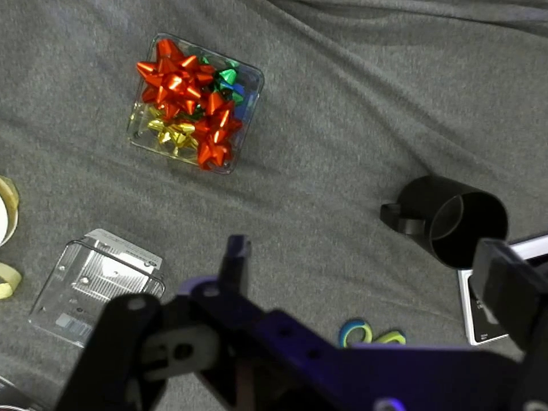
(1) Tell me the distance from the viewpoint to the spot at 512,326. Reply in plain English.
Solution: Looks like 13.1 cm.
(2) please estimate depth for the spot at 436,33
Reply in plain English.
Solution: Roughly 42.6 cm.
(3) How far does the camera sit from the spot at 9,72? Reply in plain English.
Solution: 42.3 cm.
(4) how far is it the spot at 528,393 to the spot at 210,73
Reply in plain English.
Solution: ~33.5 cm
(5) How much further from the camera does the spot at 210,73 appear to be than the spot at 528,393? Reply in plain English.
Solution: It's 28.6 cm farther away.
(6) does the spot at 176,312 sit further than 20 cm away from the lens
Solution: no
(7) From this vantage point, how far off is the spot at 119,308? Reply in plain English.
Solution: Its depth is about 10.6 cm.
